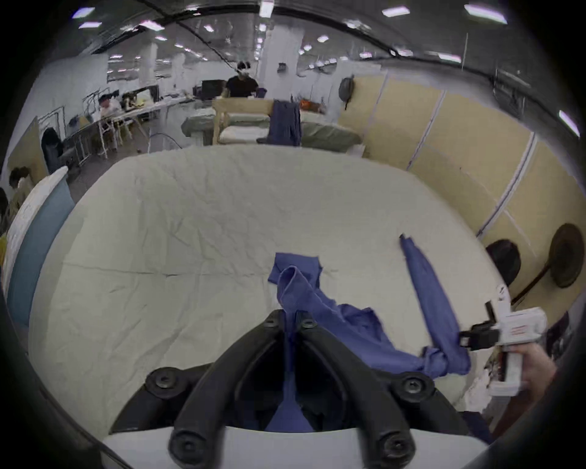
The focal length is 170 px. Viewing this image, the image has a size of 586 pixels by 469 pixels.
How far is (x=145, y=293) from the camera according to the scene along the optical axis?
0.236 m

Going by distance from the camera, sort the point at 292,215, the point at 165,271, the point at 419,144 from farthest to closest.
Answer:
the point at 419,144 > the point at 292,215 > the point at 165,271

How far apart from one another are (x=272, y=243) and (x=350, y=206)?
0.305 metres

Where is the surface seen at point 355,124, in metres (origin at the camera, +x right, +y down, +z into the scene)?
(0.976, -1.745, 2.247)

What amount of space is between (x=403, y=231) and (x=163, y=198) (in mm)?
765

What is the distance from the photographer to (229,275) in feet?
1.007

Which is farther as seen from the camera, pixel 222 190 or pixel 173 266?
pixel 222 190

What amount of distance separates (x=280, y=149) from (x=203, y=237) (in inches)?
25.09

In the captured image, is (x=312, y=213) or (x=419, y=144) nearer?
(x=312, y=213)

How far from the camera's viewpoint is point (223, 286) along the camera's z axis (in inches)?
11.38

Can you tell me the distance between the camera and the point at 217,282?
292mm

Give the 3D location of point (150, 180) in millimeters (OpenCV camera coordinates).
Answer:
(-512, -199, 467)

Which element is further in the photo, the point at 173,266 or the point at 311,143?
the point at 311,143

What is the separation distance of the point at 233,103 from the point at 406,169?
1.713m

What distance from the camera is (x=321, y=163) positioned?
29.46 inches

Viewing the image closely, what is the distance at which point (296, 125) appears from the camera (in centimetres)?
94.0

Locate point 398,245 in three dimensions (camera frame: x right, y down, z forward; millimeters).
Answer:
(315, 28, 456)

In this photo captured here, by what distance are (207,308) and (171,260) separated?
0.135 meters

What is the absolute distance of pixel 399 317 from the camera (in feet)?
0.986

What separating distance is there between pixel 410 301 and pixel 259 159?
2.328 ft

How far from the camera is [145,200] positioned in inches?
15.62

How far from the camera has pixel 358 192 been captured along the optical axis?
618 mm

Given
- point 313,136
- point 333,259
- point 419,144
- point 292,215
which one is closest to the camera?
point 333,259
